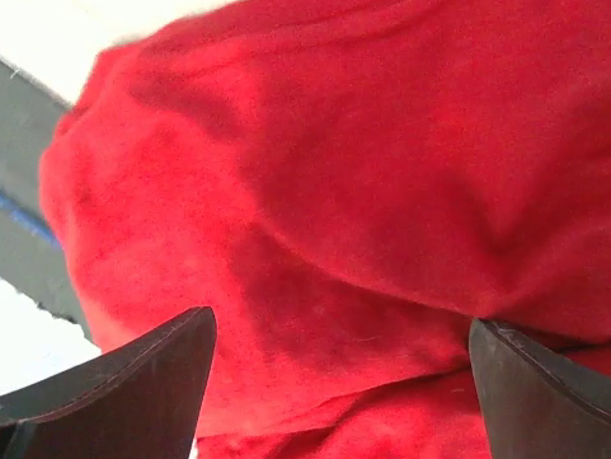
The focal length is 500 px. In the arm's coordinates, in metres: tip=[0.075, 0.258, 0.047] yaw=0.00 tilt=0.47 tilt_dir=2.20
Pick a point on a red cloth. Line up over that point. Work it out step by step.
Red cloth: pixel (381, 151)
Going straight down, the gripper lands at: (353, 297)
Gap right in the image ≈ 0.005 m
Gap up in the image ≈ 0.045 m
Image right, in the arm's axes = (cos(yaw), sin(yaw)) = (cos(0.00), sin(0.00)) = (1.000, 0.000)
Image up, in the arm's axes = (-sin(yaw), cos(yaw)) = (0.000, 1.000)
Move = gap right × image right + gap up × image up = 0.005 × (1.000, 0.000) + 0.045 × (0.000, 1.000) = (0.005, 0.045) m
Target = tip + move = (0.075, 0.258) + (0.005, 0.045) = (0.080, 0.303) m
Distance to move = √(0.005² + 0.045²) = 0.045 m
Lined up before the move (within 0.02 m)? 0.045 ≥ 0.02, so no
